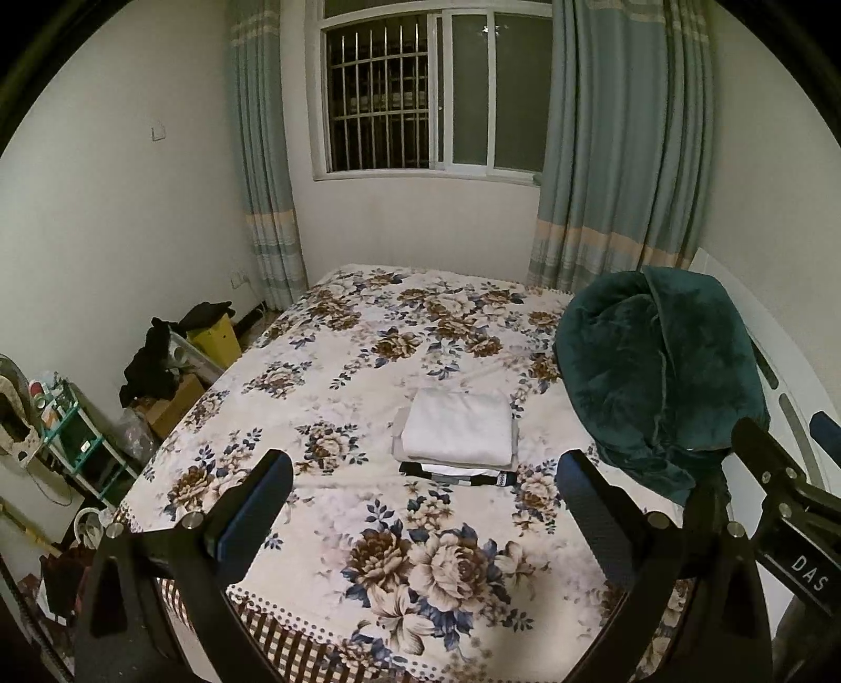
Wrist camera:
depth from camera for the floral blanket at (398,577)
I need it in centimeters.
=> Depth: 61 cm.
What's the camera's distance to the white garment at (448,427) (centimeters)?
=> Approximately 77 cm.
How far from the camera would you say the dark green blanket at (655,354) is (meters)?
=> 0.86 m, roughly.
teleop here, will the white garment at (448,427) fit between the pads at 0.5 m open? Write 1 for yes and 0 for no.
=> 1
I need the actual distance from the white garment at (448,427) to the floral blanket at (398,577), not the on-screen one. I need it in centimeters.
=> Looks like 39 cm.
